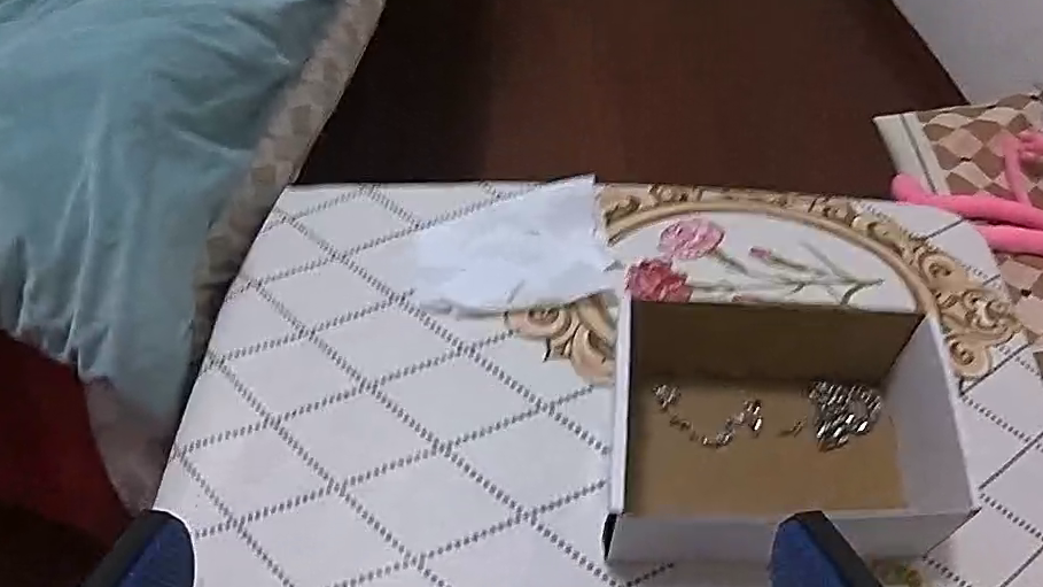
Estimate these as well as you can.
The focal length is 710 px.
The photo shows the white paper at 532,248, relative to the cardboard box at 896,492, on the left.
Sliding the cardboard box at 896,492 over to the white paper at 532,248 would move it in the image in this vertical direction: up.
